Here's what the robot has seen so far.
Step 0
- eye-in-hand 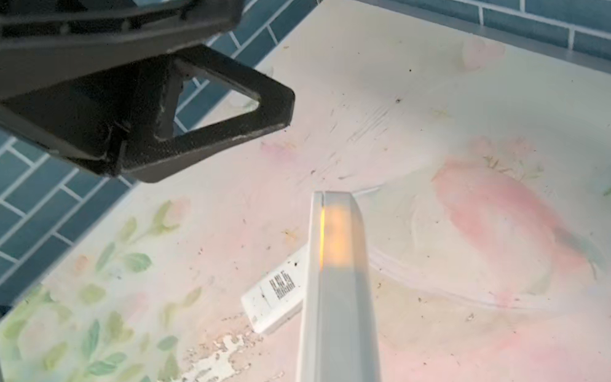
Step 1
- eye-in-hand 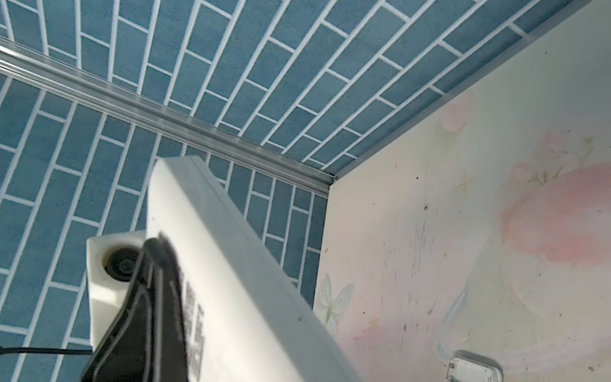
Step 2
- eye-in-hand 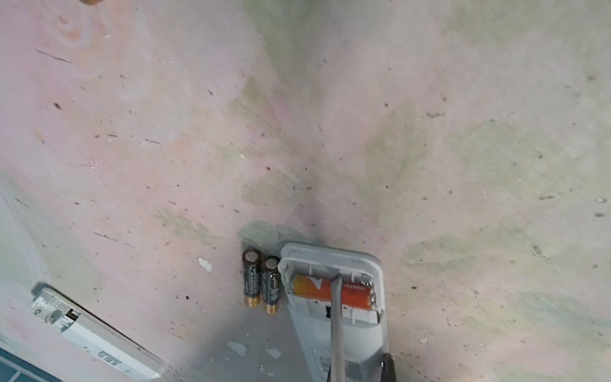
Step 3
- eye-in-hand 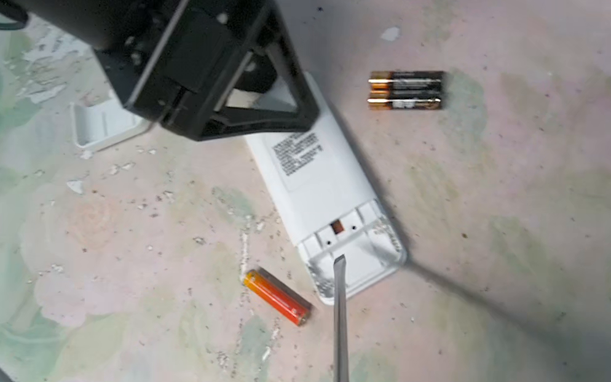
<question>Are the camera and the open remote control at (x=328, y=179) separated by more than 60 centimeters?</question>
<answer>no</answer>
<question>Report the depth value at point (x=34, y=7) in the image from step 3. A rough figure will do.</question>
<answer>17 centimeters</answer>
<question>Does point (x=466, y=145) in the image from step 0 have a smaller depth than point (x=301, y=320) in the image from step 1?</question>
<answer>no</answer>
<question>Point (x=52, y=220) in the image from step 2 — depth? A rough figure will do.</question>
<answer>30 centimeters</answer>
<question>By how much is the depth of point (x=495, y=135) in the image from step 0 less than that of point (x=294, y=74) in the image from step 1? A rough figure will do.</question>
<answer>16 centimeters</answer>
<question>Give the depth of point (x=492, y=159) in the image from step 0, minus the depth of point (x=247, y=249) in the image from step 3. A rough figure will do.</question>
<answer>16 centimeters</answer>
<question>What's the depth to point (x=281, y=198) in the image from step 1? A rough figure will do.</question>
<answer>80 centimeters</answer>
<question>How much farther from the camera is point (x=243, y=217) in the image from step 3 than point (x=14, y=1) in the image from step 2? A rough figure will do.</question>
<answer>8 centimeters</answer>
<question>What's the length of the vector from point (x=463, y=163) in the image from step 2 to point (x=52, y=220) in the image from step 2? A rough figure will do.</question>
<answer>28 centimeters</answer>
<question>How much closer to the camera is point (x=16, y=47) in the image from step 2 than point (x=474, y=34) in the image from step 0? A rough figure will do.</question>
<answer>34 centimeters</answer>
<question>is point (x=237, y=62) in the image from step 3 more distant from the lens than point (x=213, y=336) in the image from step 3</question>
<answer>no</answer>
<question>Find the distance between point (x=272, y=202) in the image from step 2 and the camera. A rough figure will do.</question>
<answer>20 centimeters</answer>
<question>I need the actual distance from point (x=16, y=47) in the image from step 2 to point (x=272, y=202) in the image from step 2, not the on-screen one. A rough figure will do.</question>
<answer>13 centimeters</answer>
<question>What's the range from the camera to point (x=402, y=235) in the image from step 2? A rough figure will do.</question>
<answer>18 centimeters</answer>
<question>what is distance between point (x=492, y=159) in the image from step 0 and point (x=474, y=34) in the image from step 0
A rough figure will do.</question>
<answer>19 centimeters</answer>
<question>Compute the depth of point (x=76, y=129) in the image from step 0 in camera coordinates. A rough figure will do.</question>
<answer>17 centimeters</answer>
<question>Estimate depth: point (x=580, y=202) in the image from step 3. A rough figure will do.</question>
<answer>21 centimeters</answer>
